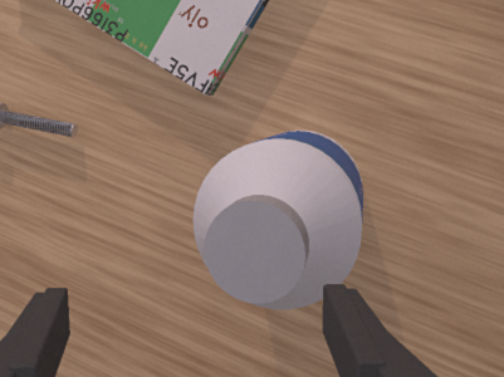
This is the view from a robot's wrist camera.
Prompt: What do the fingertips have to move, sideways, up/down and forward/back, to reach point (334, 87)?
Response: Right by 0.071m / up by 0.037m / forward by 0.153m.

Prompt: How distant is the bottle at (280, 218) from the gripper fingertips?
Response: 0.036m.

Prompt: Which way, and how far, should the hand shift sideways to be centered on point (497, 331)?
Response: Right by 0.142m.

